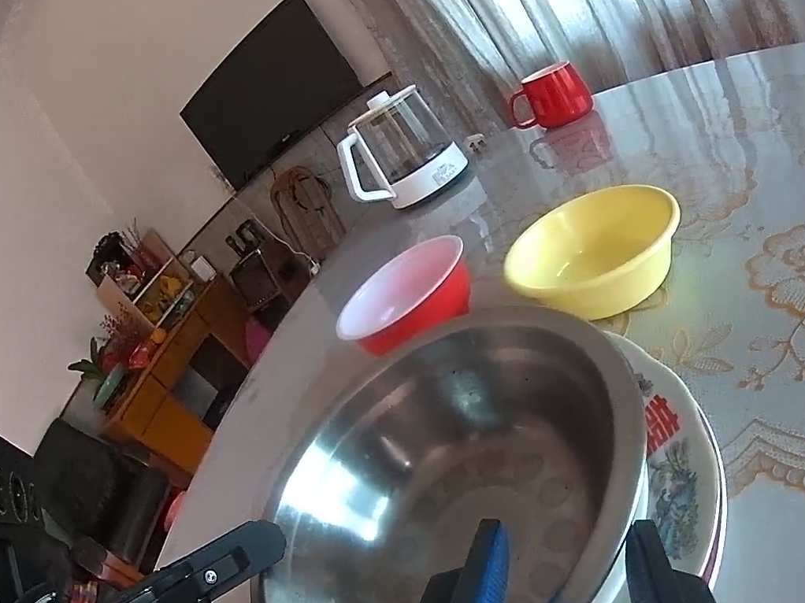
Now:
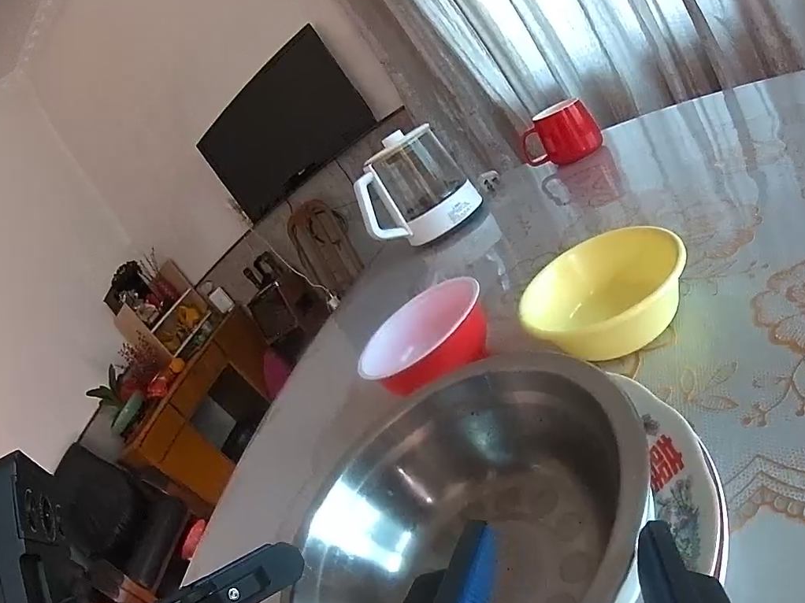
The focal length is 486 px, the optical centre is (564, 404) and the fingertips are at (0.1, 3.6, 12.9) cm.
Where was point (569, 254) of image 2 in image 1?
[557, 212]
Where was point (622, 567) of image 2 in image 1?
[614, 543]
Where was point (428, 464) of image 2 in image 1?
[407, 427]
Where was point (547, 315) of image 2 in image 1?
[534, 272]
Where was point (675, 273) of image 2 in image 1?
[668, 232]
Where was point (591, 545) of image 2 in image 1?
[580, 512]
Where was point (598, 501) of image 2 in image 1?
[587, 465]
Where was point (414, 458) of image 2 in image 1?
[393, 420]
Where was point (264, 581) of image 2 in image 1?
[243, 562]
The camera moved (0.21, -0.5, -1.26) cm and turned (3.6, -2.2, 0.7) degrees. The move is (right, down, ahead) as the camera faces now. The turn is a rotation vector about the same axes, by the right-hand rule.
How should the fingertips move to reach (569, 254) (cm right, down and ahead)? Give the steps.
In image 1: (557, 212)
Lens distortion: small
Without the rotation = (557, 212) rotated by (-3.6, 2.2, -0.7) degrees = (574, 246)
Shift in y = 246 - 254 = -8 px, too small to triangulate
Estimated depth ≈ 34.0 cm
Right of the camera ≈ 0.4 cm
Down from the camera ≈ -10.8 cm
Offset = (right, down, depth) - fingertips = (0.4, -10.8, 34.0) - (0.1, 3.6, 12.9) = (0.3, -14.4, 21.1) cm
Between the fingers? no
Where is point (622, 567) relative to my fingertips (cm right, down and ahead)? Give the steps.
In image 1: (614, 543)
Lens distortion: too large to triangulate
Estimated depth ≈ 12.8 cm
Right of the camera ≈ 1.6 cm
Down from the camera ≈ 4.5 cm
Offset = (right, down, depth) - fingertips = (1.6, 4.5, 12.8) - (0.1, 3.6, 12.9) = (1.5, 0.9, -0.1) cm
Between the fingers? yes
